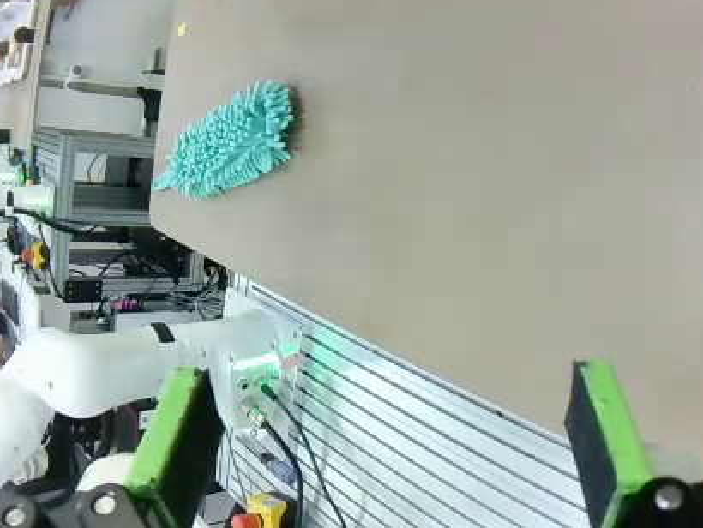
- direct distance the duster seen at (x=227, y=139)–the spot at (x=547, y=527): 24.2 inches
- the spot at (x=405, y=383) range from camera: 31.4 inches
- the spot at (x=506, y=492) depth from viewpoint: 26.6 inches
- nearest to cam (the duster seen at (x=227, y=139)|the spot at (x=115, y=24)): the duster seen at (x=227, y=139)
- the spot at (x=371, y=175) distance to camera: 24.6 inches
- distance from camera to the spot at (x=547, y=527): 24.7 inches
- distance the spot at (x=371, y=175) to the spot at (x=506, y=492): 15.5 inches
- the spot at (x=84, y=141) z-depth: 82.0 inches
